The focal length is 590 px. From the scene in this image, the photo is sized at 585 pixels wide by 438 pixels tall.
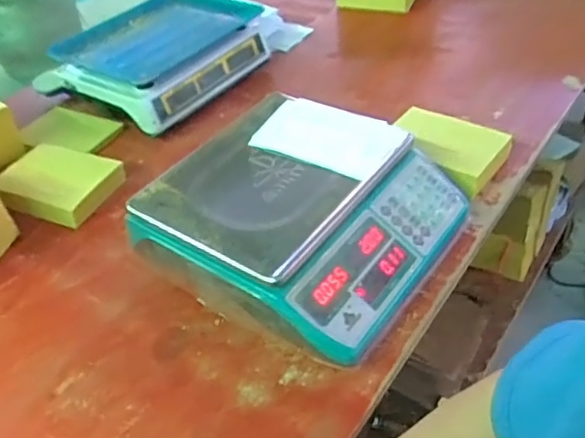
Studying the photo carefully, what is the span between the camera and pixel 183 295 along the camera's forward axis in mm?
702

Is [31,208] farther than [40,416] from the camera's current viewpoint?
Yes

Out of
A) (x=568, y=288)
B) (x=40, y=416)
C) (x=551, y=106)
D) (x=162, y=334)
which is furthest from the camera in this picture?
(x=568, y=288)

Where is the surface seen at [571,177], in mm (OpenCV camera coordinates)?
(698, -104, 1477)

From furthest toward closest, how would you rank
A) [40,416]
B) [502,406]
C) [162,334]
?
[162,334], [40,416], [502,406]

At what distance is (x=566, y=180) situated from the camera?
143.2 cm

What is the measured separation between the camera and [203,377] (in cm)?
62.7

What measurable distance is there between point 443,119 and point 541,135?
0.528 ft

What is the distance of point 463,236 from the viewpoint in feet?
2.466

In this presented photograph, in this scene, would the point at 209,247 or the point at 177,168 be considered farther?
the point at 177,168

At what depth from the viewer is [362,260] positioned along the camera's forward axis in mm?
653

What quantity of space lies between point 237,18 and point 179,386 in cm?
70.5

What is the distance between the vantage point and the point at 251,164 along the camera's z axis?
72.7cm

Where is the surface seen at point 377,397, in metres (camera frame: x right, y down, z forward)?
(0.087, 0.183, 0.603)

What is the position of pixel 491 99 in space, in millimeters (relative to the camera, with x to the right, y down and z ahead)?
(337, -202, 1001)

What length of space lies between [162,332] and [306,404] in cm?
19.0

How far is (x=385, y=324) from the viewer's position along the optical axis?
639 millimetres

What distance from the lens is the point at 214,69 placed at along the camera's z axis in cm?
100.9

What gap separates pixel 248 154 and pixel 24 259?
331mm

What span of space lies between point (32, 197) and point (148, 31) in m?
0.390

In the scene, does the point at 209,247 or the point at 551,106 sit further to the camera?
the point at 551,106

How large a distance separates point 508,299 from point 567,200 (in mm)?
338

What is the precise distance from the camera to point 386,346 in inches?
25.13
